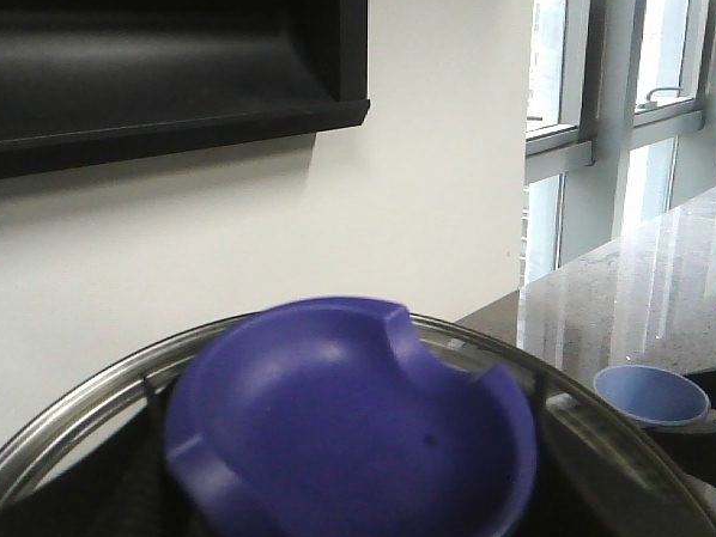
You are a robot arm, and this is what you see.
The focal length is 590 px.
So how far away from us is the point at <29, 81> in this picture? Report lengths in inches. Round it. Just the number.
15

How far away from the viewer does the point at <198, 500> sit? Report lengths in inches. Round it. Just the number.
3

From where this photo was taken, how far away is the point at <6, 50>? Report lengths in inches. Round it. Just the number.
14

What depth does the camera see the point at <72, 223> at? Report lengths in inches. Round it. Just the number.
18

